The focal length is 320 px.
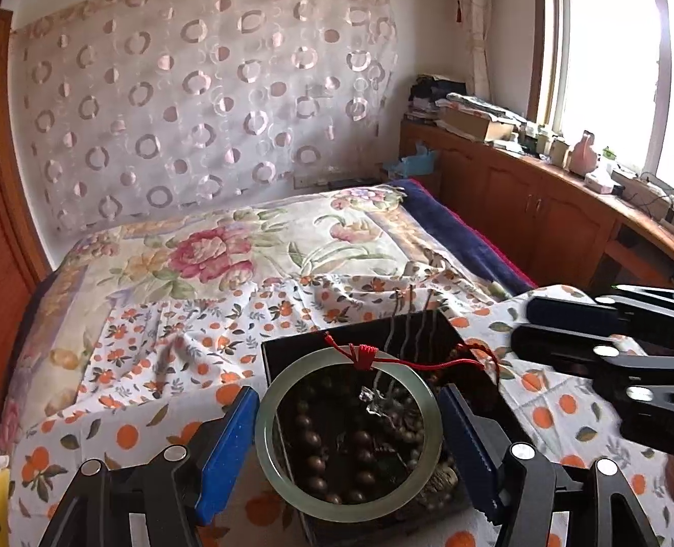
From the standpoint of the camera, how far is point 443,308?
57.2cm

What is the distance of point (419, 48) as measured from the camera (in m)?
1.668

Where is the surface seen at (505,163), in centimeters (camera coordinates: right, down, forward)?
(79.8, -55.3, 129.4)

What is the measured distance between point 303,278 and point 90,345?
562 millimetres

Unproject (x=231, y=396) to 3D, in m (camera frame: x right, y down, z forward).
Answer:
(-0.081, 0.091, 0.215)

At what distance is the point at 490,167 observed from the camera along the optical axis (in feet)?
4.547

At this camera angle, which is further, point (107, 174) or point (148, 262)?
point (107, 174)

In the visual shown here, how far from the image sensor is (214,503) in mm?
60

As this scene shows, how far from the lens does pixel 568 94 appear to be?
1.240 m

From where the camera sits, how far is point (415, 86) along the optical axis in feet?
5.881

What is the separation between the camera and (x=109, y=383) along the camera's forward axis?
19.30 inches

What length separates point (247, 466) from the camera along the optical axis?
0.170m

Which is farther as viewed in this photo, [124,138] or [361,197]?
[124,138]

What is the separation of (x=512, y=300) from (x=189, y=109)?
1793 mm

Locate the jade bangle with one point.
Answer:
[345,511]

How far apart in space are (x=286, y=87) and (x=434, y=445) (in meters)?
1.913

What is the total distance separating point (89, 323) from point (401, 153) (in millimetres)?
2039

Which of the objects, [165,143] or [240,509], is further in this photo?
[165,143]
